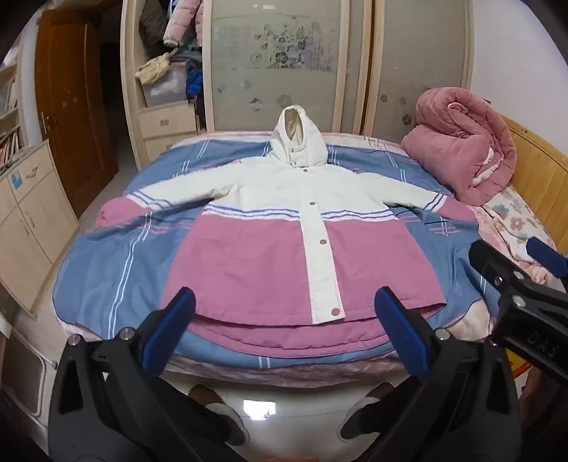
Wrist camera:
How far is the surface at (453, 225) away from the surface at (304, 275)? Somewhere around 54.2cm.
From where this photo was taken, how far away is the surface at (398, 260)? It's 43.3cm away.
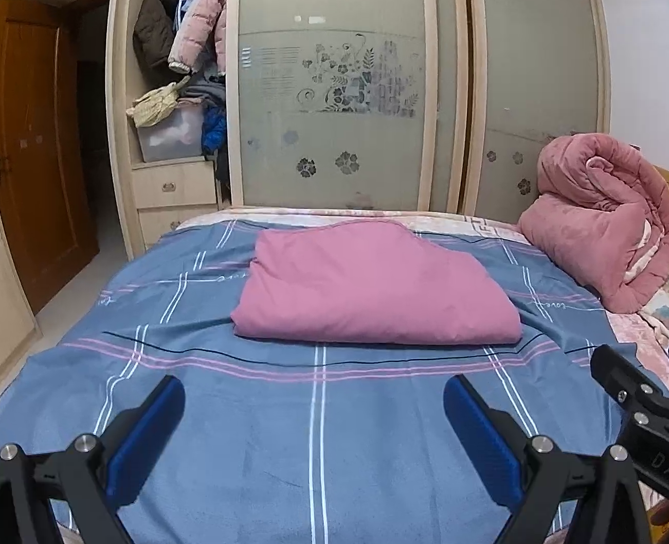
How far is the surface at (350, 272) away from the surface at (55, 217)? Somewhere around 206.3cm.
From where this photo was taken, how far away is the surface at (260, 89)? It's 106.0cm away.
